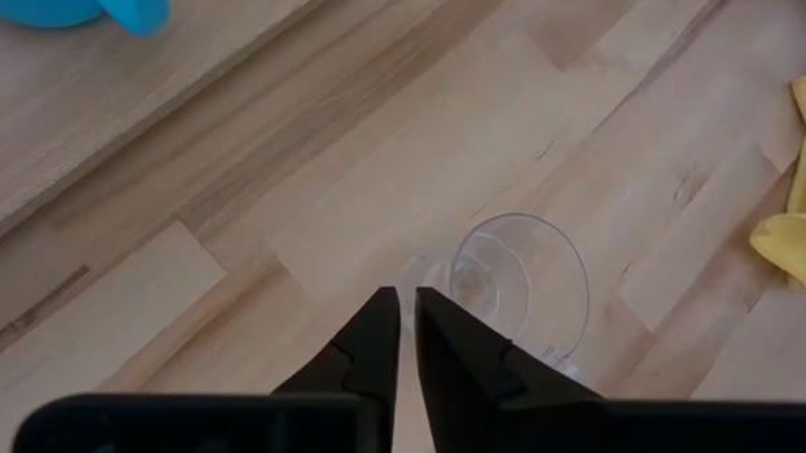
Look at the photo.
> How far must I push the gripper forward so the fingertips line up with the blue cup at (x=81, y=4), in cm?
12.9cm
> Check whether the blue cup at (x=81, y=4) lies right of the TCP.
nope
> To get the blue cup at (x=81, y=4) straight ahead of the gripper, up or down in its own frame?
up
